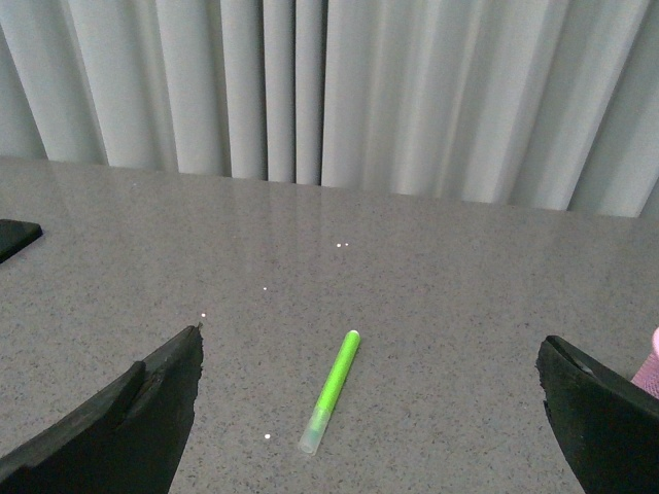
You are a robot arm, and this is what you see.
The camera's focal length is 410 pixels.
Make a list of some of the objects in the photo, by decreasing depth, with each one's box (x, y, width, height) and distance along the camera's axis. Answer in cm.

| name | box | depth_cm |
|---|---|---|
| pink mesh object | [631, 328, 28, 71] | 32.2 |
| green marker | [299, 330, 61, 125] | 32.0 |

